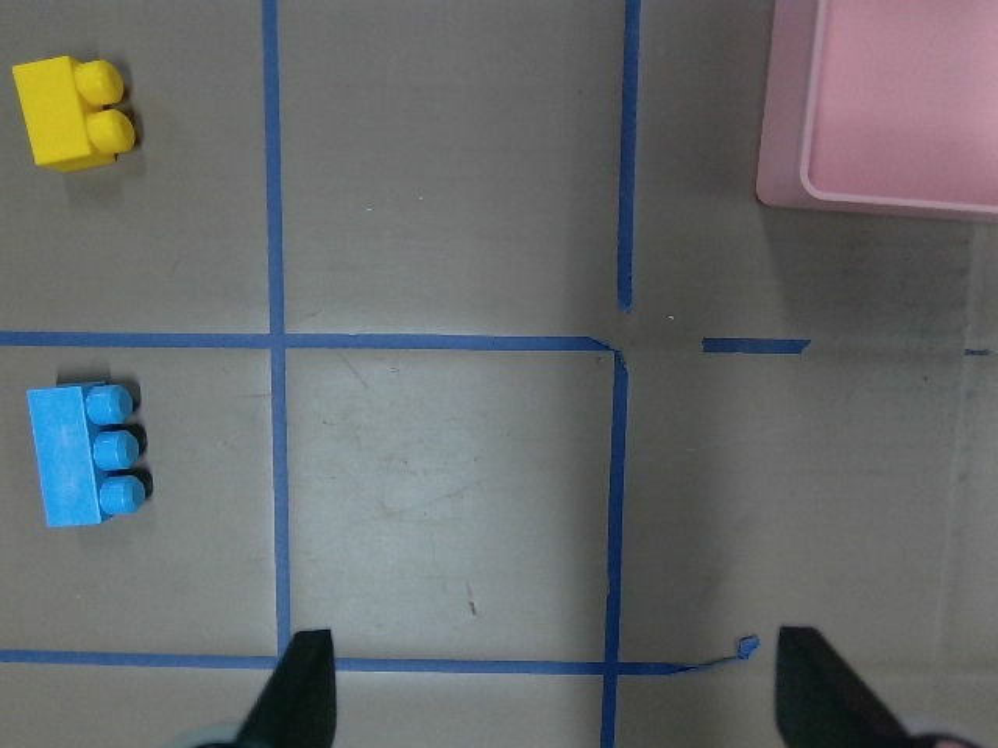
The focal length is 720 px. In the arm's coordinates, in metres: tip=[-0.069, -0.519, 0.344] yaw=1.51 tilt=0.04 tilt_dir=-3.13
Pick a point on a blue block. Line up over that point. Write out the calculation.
Blue block: pixel (81, 455)
Going straight down, the gripper lands at: (526, 419)
Offset right in the picture ≈ -0.299 m
Offset up in the picture ≈ -0.016 m
Picture right, in the arm's axes = (cos(yaw), sin(yaw)) = (cos(1.51), sin(1.51)) = (0.061, 0.998)
Picture up, in the arm's axes = (-sin(yaw), cos(yaw)) = (-0.998, 0.061)
Move = offset right · picture right + offset up · picture up = -0.299 · (0.061, 0.998) + (-0.016) · (-0.998, 0.061) = (-0.002, -0.299) m
Goal = tip + move = (-0.069, -0.519) + (-0.002, -0.299) = (-0.071, -0.818) m
Distance to move = √((-0.002)² + (-0.299)²) = 0.299 m
Lined up before the move (within 0.02 m)? 0.299 ≥ 0.02, so no
